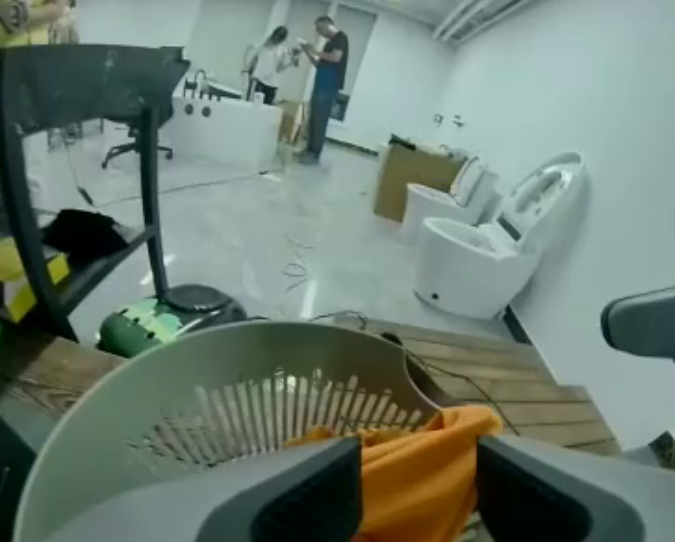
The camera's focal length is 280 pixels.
Operator: Guess how far point (648, 277) is from the lens. [meters] Leave out the unit.
Robot: 0.59
Operator: Guess how far point (523, 106) is from the lens. [meters] Leave out the unit.
Robot: 1.63
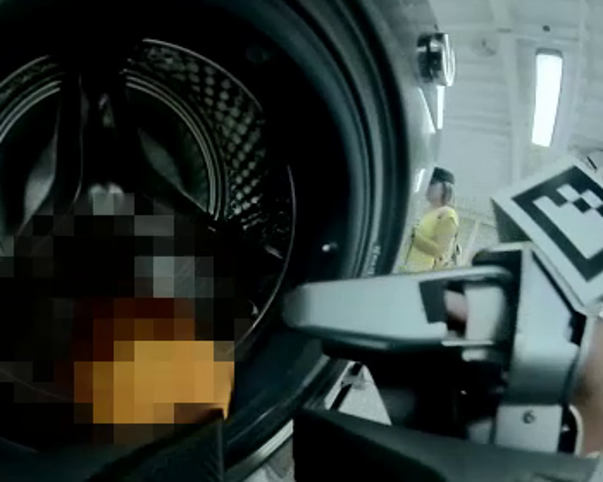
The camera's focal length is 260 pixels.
Operator: Guess how far the drum at (116, 181) is from the lens. [meters] Leave out the unit.
Robot: 0.43
Operator: Guess how far point (242, 135) is from the lens. [meters] Leave out the unit.
Robot: 0.46
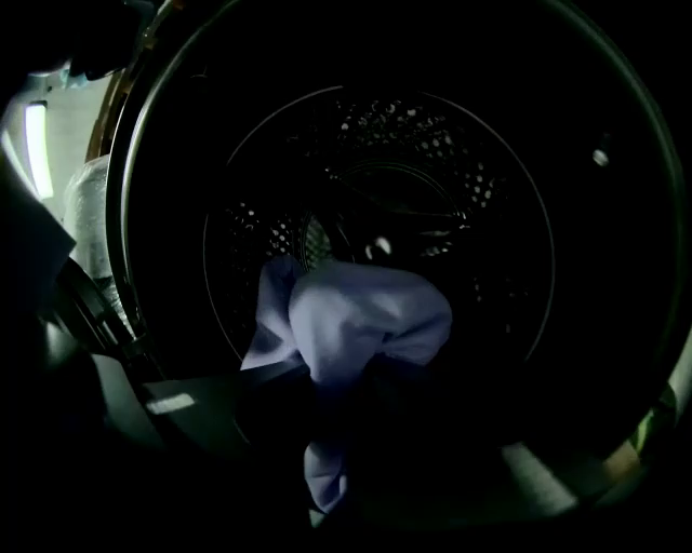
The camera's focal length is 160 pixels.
Operator: Guess how far point (278, 240) is from the lens. [meters] Leave out the unit.
Robot: 0.42
Operator: Guess how far point (371, 255) is from the lens. [meters] Leave out the unit.
Robot: 0.46
